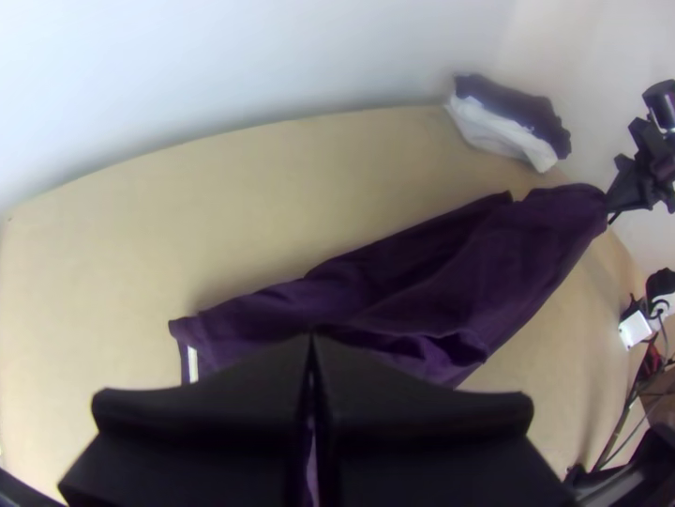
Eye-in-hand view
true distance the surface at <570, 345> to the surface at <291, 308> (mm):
414
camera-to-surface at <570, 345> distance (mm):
379
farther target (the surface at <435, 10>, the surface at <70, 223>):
surface at <435, 10>
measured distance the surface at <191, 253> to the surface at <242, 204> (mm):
101
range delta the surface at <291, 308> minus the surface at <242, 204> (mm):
-115
